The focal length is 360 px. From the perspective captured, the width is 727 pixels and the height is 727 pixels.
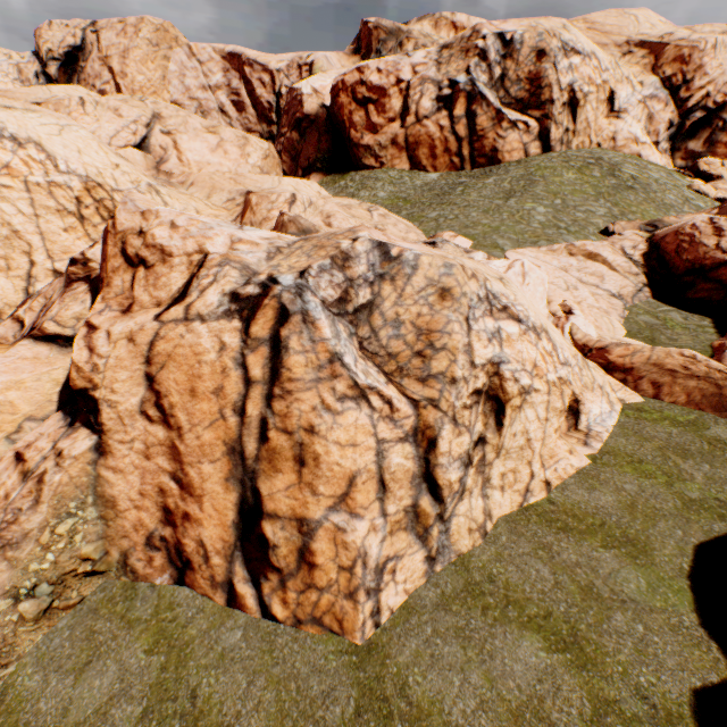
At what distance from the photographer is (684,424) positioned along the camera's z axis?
12.3 meters

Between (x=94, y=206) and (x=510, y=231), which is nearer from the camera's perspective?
(x=94, y=206)

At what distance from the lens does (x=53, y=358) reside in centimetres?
1218

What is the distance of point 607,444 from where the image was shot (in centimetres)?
1190

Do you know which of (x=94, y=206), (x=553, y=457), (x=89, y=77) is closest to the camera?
(x=553, y=457)

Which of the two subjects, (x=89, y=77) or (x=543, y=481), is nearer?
(x=543, y=481)

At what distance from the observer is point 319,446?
8320 millimetres

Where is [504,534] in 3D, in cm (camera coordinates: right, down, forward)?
(374, 453, 962)

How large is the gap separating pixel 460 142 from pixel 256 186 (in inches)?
1048

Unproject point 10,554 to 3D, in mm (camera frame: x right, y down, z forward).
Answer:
(-7975, 4328, 8219)

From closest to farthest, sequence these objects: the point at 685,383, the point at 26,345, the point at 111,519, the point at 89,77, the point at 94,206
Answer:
the point at 111,519 < the point at 26,345 < the point at 685,383 < the point at 94,206 < the point at 89,77

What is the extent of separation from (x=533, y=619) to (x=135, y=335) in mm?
11621

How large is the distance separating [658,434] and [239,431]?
13240mm

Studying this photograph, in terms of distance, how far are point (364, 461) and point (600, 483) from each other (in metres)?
7.39

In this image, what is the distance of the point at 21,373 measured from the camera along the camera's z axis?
11516mm

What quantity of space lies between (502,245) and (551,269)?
518cm

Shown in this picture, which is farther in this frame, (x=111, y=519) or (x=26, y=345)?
(x=26, y=345)

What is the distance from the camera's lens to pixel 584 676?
690 cm

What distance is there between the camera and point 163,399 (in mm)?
9297

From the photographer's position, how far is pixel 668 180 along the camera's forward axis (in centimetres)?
3841

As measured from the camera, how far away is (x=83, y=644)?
8430 mm

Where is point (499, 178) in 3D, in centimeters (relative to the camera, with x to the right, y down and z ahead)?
(1386, -1885, 3712)

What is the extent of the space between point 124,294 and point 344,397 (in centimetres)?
780
